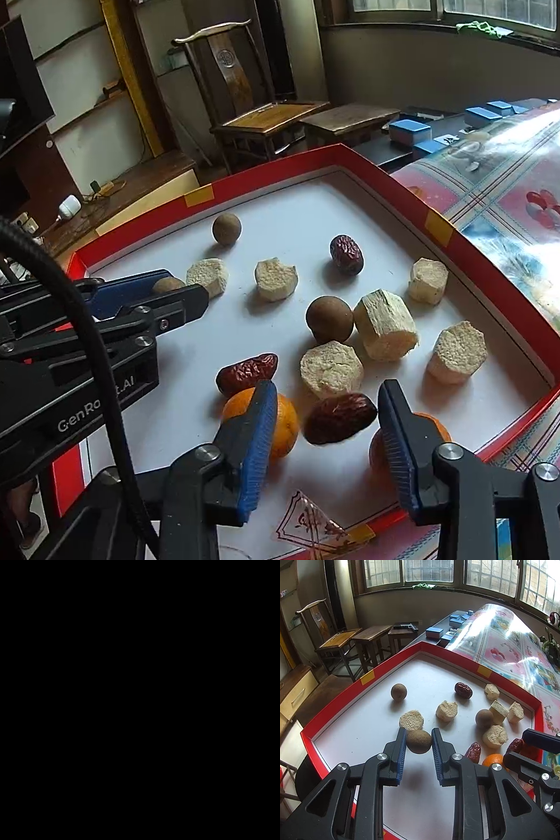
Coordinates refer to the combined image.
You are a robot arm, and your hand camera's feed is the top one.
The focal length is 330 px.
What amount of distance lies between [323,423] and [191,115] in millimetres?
1959

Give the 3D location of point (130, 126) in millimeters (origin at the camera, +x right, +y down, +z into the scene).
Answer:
(-901, -905, 1634)

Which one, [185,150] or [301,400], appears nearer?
[301,400]

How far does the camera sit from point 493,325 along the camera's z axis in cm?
15.8

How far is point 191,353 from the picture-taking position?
0.601ft

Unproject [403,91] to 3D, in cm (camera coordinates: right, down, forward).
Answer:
(58.0, -96.2, 136.7)

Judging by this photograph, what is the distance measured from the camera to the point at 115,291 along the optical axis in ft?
0.521

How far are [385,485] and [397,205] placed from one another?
19.0 centimetres

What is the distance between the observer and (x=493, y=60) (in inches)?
34.54

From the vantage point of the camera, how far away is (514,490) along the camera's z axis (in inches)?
2.00

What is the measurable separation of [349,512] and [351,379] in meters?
0.061

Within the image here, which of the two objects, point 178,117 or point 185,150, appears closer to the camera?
point 178,117

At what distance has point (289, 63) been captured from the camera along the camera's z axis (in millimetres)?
1464

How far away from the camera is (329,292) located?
0.195 meters

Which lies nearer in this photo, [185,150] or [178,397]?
[178,397]

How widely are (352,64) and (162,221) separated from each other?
1776 mm

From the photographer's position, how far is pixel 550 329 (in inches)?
4.75
